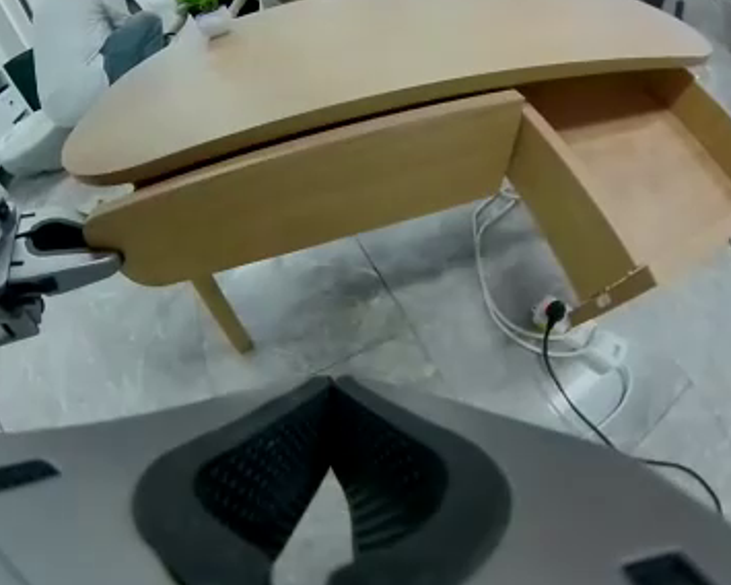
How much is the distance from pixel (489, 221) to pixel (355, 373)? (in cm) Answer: 44.6 cm
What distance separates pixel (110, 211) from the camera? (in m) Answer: 0.206 m
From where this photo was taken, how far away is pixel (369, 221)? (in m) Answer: 0.316 m
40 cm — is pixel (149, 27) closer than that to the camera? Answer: Nope
